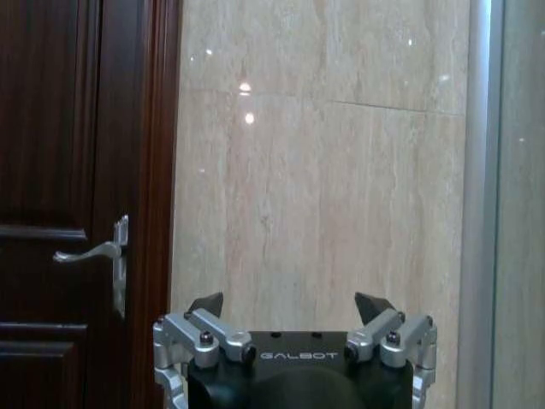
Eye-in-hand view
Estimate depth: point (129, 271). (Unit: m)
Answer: around 0.446 metres
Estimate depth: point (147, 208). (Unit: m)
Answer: around 0.434 metres
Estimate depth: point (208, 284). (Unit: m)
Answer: around 0.454 metres
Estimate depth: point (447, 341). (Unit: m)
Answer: around 0.476 metres
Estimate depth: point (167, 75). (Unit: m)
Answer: around 0.436 metres
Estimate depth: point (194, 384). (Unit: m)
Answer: around 0.119 metres
